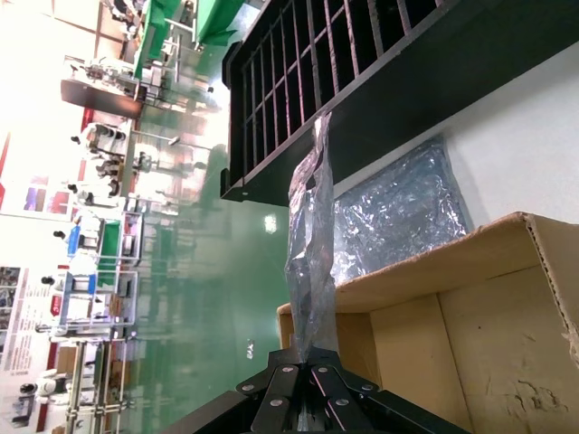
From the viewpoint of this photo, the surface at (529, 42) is 0.347 m away.
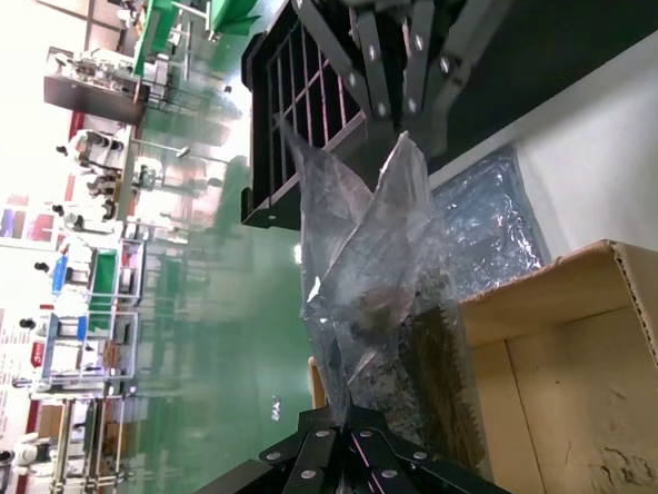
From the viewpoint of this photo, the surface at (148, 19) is 4.991 m away.
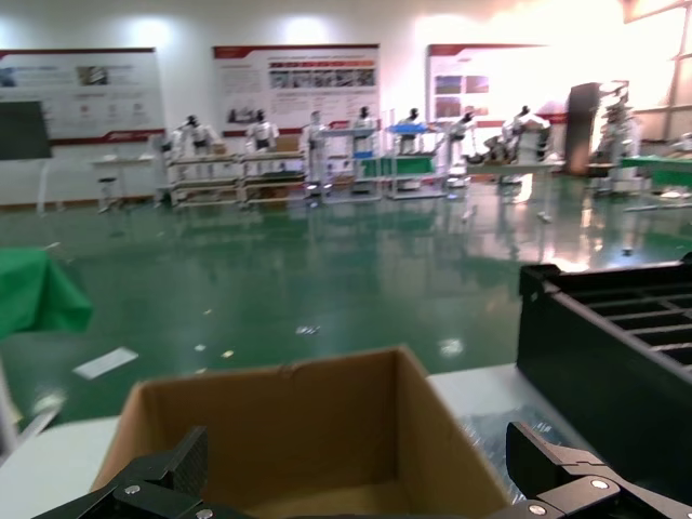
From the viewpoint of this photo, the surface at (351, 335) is 2.602 m away.
